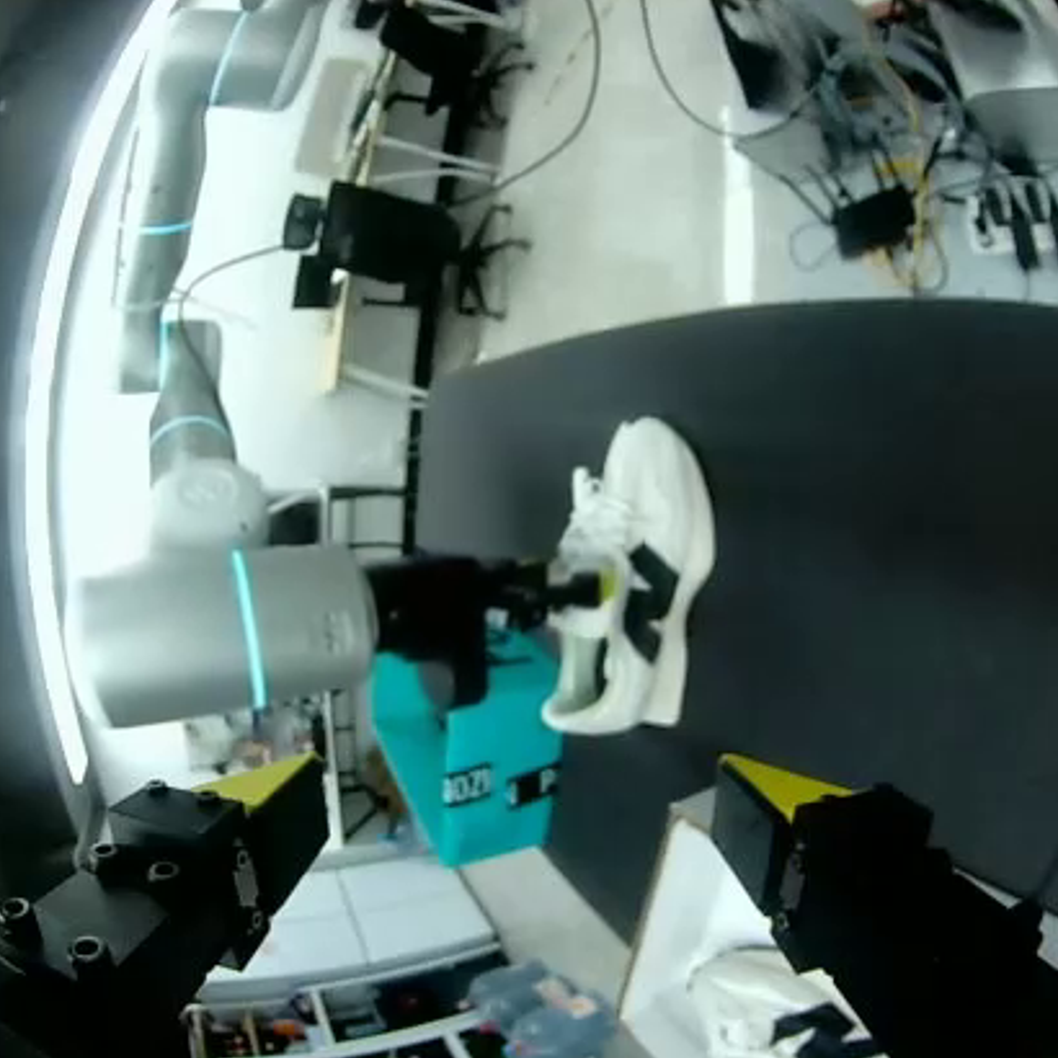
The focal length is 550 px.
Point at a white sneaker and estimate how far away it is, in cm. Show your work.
Pixel: (643, 525)
Edge pixels: (617, 730), (650, 419)
Apparent span = √((650 − 617)² + (730 − 419)²) = 313 px
Physical span ≈ 27.2 cm
Depth = focal length × physical span ÷ apparent span = 550 × 27.2 ÷ 313 = 47.8 cm
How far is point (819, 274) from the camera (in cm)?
94.5
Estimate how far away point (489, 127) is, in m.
2.58
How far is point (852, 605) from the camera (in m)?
0.33
